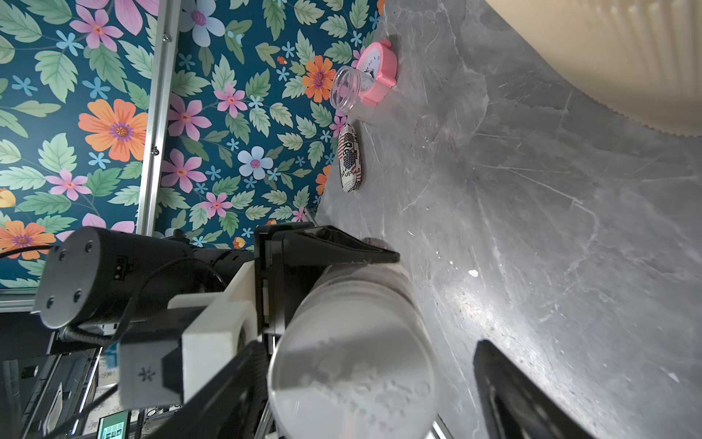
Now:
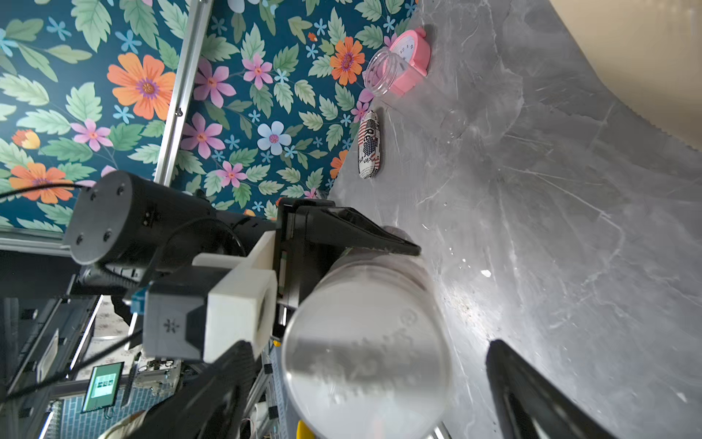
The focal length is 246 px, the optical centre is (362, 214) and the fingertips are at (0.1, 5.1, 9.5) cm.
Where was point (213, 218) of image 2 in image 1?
[191, 258]
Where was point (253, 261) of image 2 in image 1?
[230, 294]
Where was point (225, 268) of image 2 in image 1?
[200, 306]
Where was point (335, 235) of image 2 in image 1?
[312, 255]
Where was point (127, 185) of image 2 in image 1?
[95, 241]
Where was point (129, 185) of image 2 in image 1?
[96, 241]
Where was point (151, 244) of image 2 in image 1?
[125, 296]
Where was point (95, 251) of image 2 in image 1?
[66, 314]
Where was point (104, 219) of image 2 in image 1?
[73, 278]
